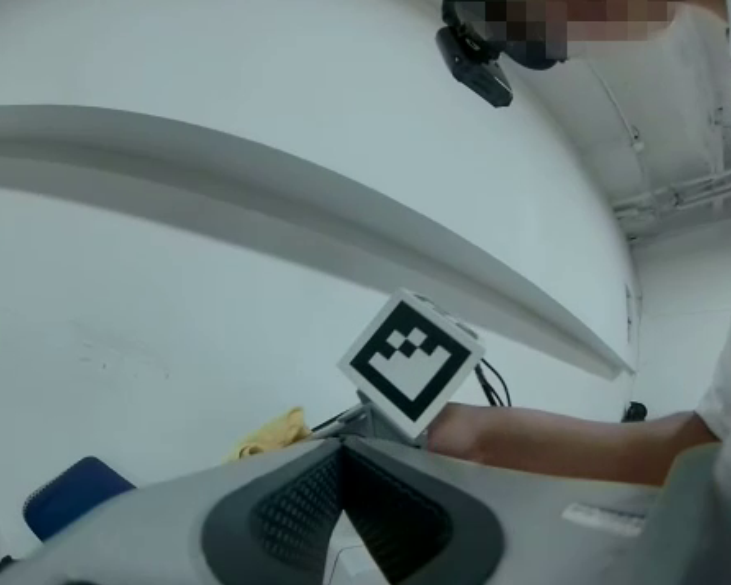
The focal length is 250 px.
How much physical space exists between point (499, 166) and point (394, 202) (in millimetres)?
527

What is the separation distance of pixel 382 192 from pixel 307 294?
28.8cm

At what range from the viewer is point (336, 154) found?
1.620ft

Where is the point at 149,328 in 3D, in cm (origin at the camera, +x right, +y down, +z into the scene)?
(-44.3, 6.4, 39.4)

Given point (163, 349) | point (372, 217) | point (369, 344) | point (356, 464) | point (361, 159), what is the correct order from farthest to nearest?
point (372, 217)
point (361, 159)
point (163, 349)
point (369, 344)
point (356, 464)

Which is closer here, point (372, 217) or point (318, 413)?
point (318, 413)

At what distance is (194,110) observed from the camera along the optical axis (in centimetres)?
36.4

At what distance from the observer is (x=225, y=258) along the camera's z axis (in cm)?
50.2

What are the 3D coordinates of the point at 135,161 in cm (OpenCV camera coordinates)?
(-54.4, -34.6, 42.5)

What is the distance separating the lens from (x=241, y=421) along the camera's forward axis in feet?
1.458

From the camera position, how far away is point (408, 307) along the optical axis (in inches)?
5.83

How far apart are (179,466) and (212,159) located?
0.685m

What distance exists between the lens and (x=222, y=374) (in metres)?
0.449

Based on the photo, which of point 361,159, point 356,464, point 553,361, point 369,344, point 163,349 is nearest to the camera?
point 356,464

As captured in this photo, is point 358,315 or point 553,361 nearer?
point 358,315

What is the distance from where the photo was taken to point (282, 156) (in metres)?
0.455

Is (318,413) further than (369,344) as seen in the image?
Yes

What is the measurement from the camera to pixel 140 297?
39.5 centimetres

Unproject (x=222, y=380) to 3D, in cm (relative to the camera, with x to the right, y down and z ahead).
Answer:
(-30.1, 18.4, 44.5)

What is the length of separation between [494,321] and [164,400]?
41.57 inches

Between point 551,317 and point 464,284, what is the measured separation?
1.947 feet

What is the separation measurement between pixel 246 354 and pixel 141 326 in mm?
237

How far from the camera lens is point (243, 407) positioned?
454 mm
